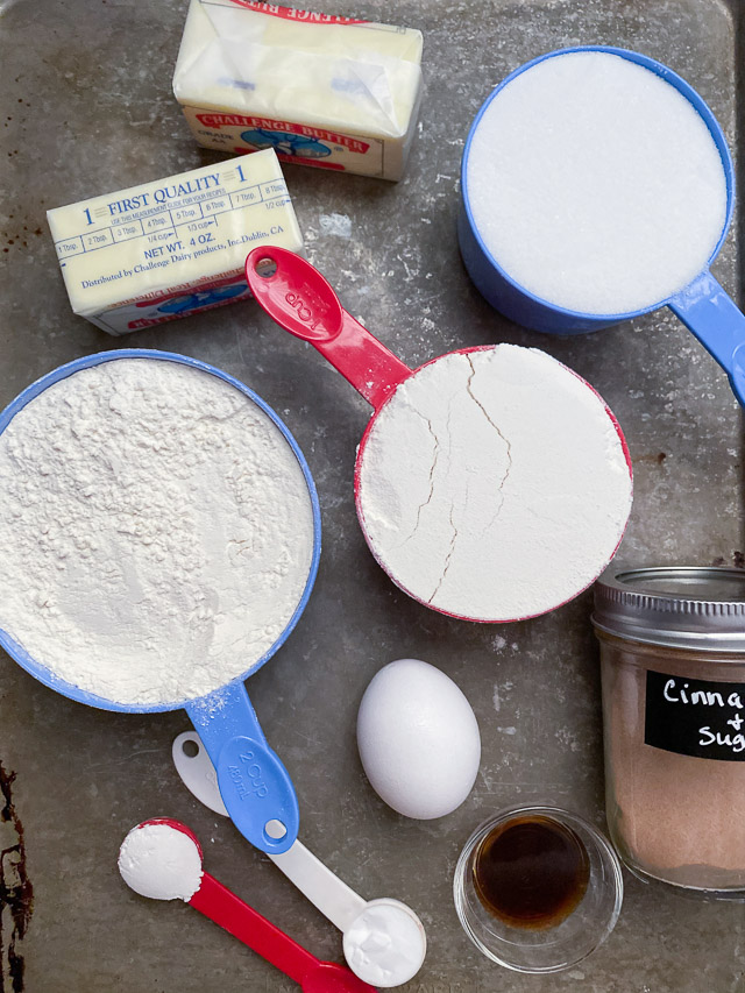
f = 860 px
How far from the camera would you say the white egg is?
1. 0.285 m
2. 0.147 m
1
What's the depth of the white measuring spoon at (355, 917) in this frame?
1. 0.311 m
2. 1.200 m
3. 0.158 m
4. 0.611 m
1
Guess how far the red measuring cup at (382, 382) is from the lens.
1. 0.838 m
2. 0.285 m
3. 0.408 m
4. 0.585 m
2
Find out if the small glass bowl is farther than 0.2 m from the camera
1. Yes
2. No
1
